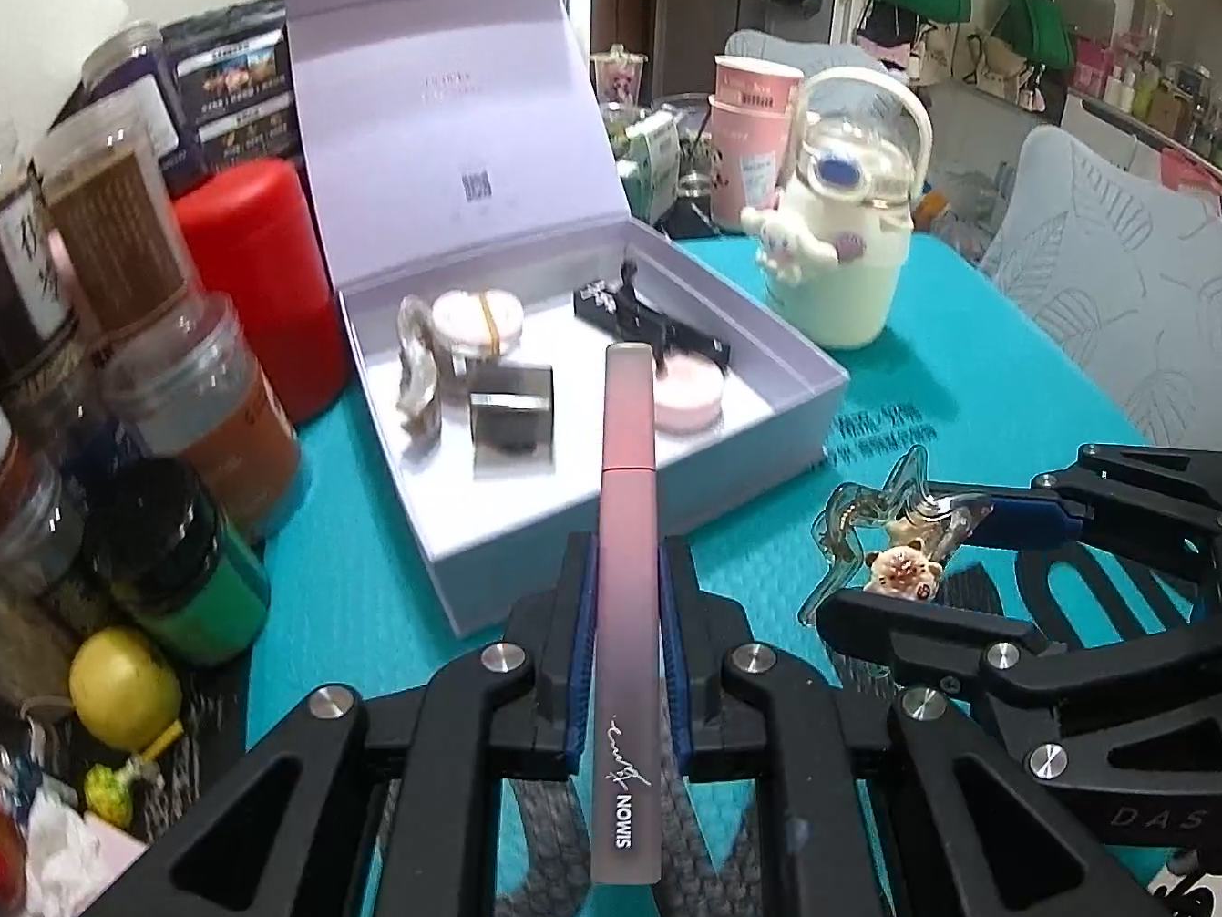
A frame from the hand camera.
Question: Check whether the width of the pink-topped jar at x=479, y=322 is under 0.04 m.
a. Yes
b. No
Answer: b.

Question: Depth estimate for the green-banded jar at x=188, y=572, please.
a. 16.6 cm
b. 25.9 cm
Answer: a.

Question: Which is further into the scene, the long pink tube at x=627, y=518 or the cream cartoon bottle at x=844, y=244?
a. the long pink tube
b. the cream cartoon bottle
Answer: b.

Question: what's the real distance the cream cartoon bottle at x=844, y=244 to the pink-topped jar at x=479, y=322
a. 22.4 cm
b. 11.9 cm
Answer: a.

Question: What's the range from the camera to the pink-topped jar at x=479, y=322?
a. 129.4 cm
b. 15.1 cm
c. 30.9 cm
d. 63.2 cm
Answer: c.

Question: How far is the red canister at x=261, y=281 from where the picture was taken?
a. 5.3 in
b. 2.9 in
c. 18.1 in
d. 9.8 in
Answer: d.

